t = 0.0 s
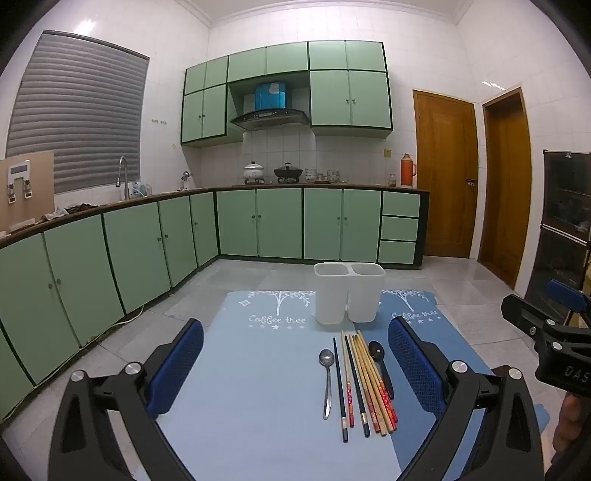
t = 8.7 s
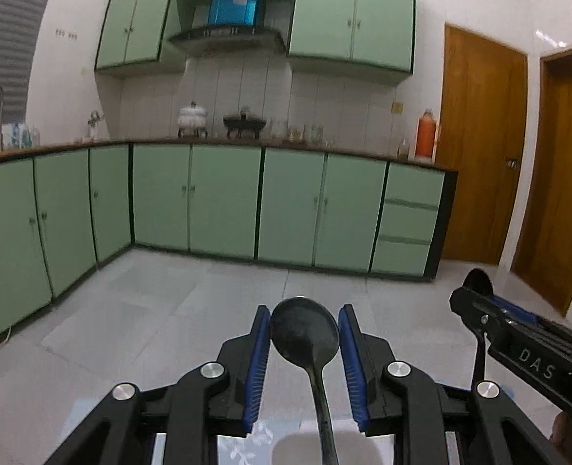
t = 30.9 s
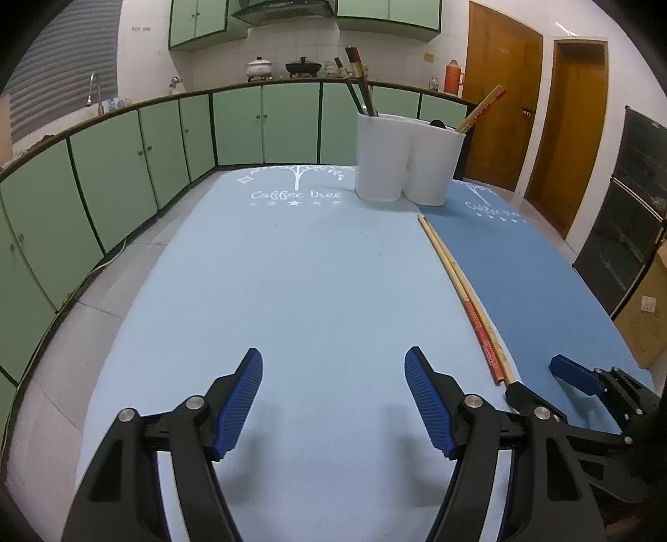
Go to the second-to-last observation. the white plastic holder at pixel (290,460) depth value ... 147 mm
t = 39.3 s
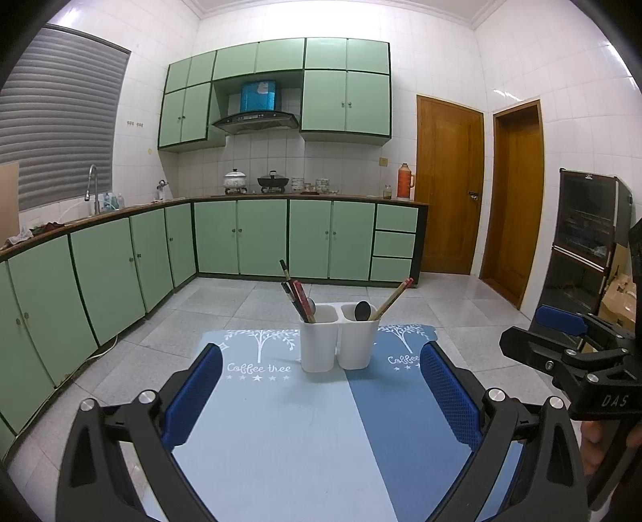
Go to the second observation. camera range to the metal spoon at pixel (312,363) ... 116 mm
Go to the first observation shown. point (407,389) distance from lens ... 282 mm
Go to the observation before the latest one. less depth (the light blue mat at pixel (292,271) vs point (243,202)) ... The light blue mat at pixel (292,271)
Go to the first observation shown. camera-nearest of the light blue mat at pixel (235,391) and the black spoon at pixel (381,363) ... The light blue mat
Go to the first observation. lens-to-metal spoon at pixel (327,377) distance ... 328 mm
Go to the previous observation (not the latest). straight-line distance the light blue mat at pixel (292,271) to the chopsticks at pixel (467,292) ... 161 mm
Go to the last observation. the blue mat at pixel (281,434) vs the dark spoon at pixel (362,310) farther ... The dark spoon
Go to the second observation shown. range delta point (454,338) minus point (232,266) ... -639 mm
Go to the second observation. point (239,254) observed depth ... 1909 mm
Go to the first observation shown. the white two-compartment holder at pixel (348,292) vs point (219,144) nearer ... The white two-compartment holder at pixel (348,292)
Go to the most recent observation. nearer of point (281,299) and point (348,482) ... Point (348,482)
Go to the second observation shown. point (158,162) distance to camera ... 1788 mm
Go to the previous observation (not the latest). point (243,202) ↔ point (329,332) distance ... 240 mm
